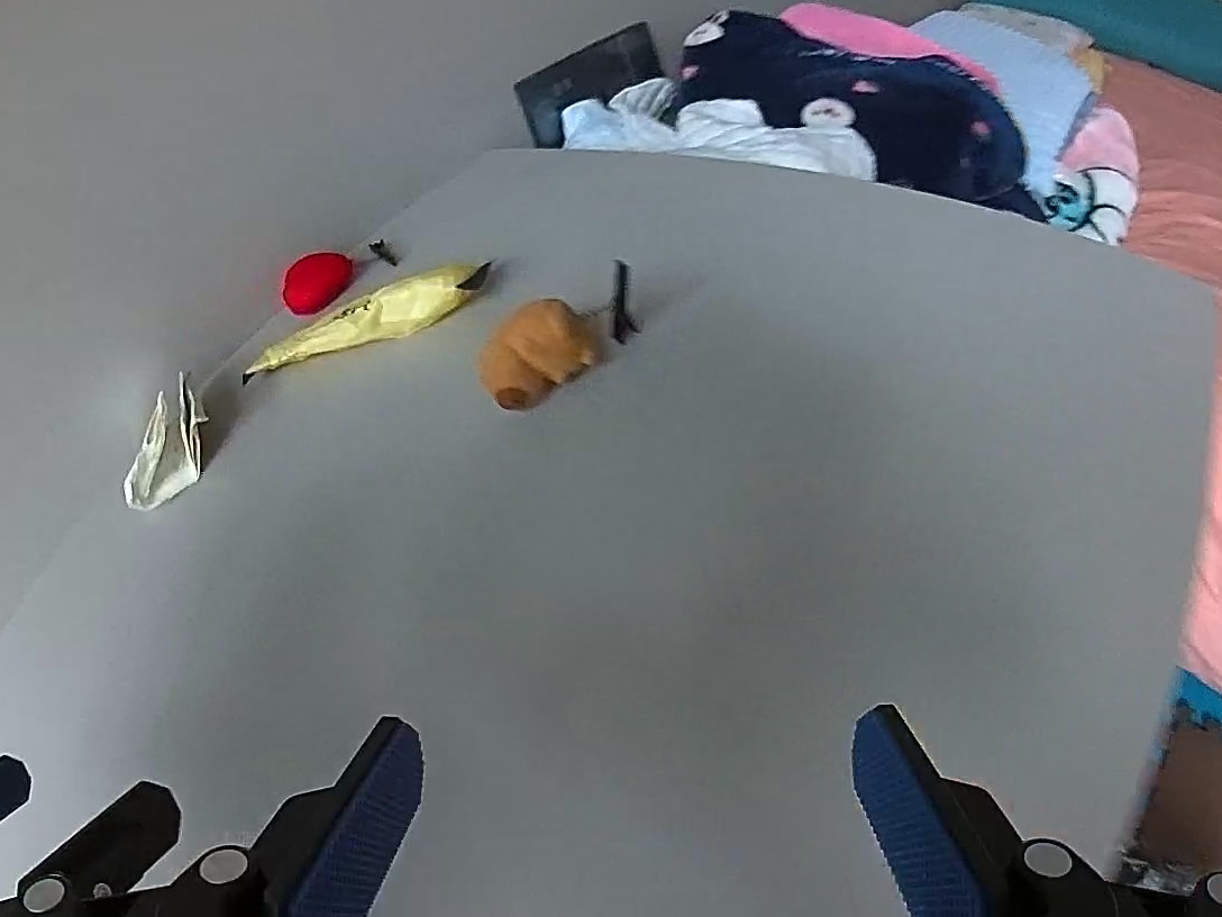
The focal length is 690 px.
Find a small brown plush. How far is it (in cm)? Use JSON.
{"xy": [539, 348], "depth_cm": 25.2}
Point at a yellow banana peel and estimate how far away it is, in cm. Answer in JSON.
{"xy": [371, 317], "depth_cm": 31.8}
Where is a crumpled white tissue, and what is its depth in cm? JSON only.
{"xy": [166, 457], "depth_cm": 31.2}
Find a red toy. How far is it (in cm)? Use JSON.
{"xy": [315, 281], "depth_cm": 36.6}
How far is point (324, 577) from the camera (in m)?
0.250
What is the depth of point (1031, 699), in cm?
16.2
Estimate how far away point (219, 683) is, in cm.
23.3
